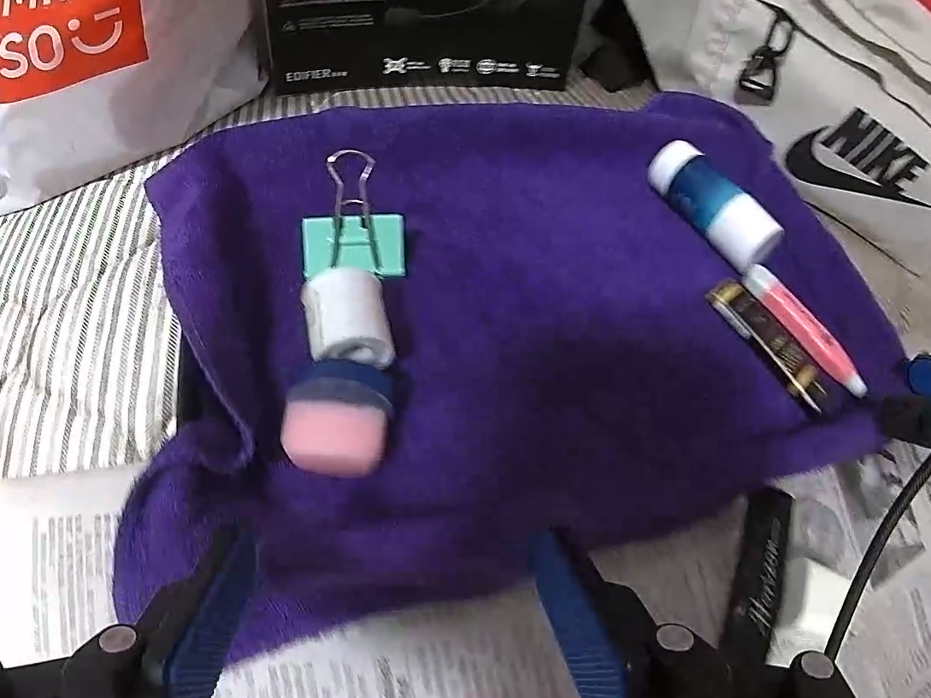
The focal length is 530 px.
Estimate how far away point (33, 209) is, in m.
0.26
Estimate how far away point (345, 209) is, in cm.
24.3
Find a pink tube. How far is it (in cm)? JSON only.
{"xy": [819, 343], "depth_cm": 20.2}
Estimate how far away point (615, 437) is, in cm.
18.7
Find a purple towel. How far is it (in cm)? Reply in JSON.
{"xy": [572, 378], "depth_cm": 19.9}
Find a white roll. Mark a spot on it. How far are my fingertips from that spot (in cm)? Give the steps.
Where the fingertips would meet: pixel (395, 536), depth ≈ 13.1 cm
White roll: pixel (344, 301), depth ≈ 18.1 cm
Forward = object depth - fingertip depth = 18.1 - 13.1 = 5.0 cm
Right of the fingertips ≈ -1.8 cm
Down from the fingertips ≈ -6.9 cm
Straight-line distance = √(forward² + right² + down²) = √(5.0² + (-1.8)² + (-6.9)²) = 8.7 cm
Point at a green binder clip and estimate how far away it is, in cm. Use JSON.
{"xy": [362, 239], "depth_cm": 21.2}
